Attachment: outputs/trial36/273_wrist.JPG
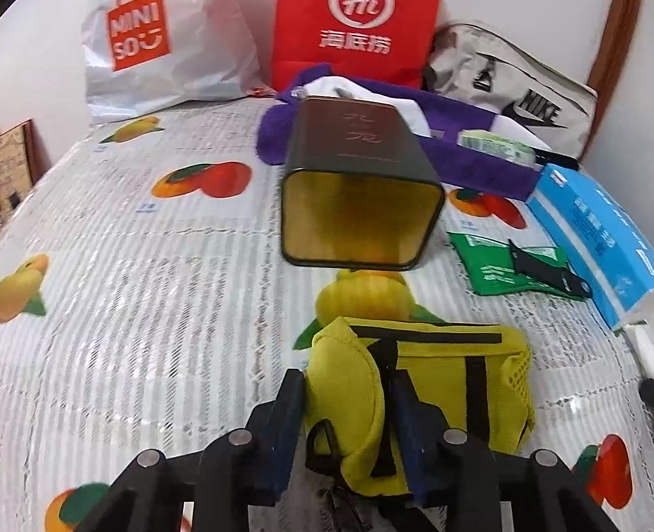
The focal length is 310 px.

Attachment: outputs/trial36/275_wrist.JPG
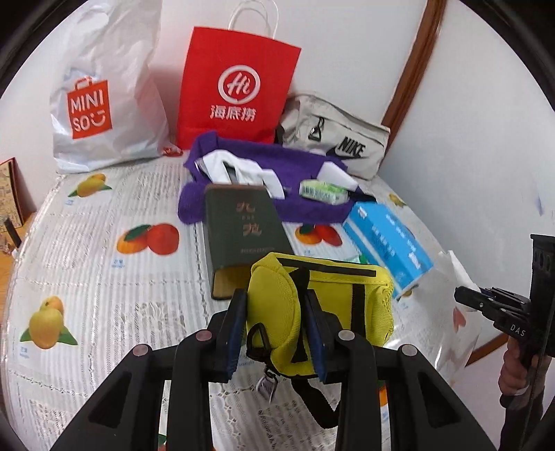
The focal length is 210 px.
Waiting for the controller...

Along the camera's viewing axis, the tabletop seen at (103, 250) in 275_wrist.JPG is 19.8 cm out.
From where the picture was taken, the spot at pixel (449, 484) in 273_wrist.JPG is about 5.6 cm away.
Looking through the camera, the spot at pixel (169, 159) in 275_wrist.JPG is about 36.2 cm away.
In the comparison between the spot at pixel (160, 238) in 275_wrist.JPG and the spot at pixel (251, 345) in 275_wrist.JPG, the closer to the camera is the spot at pixel (251, 345) in 275_wrist.JPG.
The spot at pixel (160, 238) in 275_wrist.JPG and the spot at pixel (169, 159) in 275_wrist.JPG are 21.2 cm apart.
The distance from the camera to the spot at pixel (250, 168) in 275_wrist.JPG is 31.0 cm.
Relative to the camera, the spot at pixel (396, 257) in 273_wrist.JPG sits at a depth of 17.4 cm.
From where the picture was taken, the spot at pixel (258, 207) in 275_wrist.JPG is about 22.8 cm away.
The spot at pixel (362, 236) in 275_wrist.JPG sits 32.4 cm from the camera.
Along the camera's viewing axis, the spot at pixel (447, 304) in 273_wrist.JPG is 16.9 cm out.
